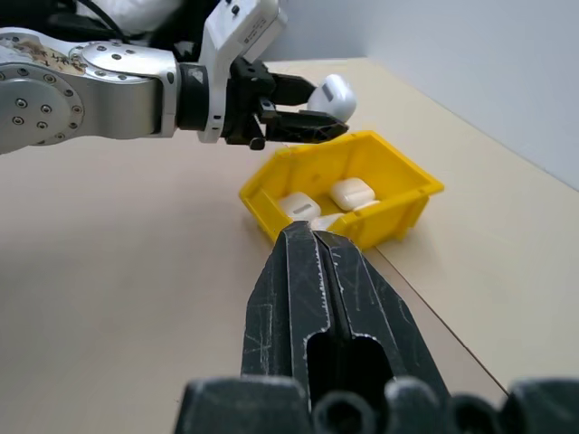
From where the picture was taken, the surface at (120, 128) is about 0.244 meters away.
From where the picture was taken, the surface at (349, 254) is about 0.075 meters away.
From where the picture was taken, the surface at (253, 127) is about 0.285 meters away.
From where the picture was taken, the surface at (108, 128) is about 0.243 meters away.
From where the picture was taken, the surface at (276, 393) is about 0.046 meters away.
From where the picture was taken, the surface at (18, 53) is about 0.200 meters away.
